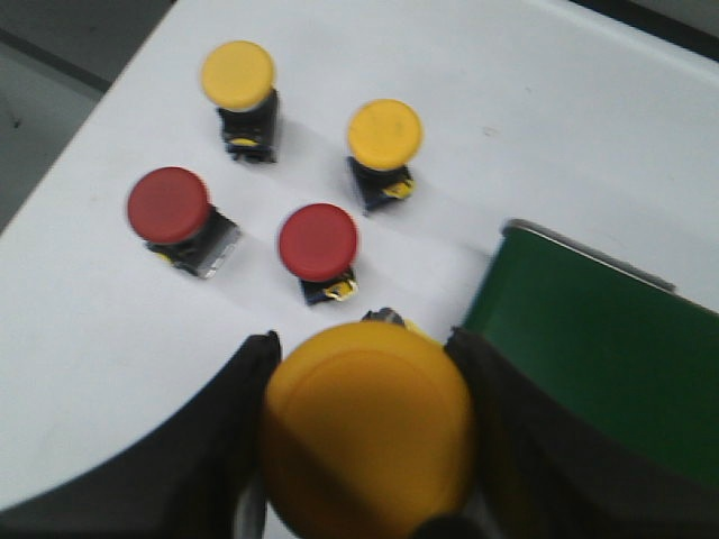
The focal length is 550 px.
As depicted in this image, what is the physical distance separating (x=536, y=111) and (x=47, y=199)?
12.17 inches

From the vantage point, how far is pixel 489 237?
33.4 centimetres

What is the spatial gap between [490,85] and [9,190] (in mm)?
1099

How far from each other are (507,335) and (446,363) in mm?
158

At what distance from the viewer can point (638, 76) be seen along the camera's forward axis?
0.37 m

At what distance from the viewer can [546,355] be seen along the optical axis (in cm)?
24.8

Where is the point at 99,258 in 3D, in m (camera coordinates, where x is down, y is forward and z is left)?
(0.008, 0.326, 0.153)

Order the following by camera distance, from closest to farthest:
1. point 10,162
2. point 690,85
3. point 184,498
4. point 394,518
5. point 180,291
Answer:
point 184,498 < point 394,518 < point 180,291 < point 690,85 < point 10,162

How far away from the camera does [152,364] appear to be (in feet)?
1.02

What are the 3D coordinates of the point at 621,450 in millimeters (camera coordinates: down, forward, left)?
(28, 75, -35)

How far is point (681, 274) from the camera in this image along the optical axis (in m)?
0.33

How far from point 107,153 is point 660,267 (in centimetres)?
34.3

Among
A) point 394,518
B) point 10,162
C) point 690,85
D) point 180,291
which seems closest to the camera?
point 394,518

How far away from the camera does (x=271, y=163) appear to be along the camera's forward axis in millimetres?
346

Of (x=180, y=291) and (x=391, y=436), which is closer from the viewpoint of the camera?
(x=391, y=436)

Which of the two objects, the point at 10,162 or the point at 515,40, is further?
the point at 10,162

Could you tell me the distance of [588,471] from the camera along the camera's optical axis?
0.229 feet

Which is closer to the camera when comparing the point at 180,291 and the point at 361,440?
the point at 361,440

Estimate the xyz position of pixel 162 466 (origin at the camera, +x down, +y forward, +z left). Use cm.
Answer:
(2.8, 7.1, 2.5)

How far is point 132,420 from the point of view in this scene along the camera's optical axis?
0.30 m

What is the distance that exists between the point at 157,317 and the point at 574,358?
0.732ft

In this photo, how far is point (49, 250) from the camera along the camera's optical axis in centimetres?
32.7

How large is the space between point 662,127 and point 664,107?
15 millimetres
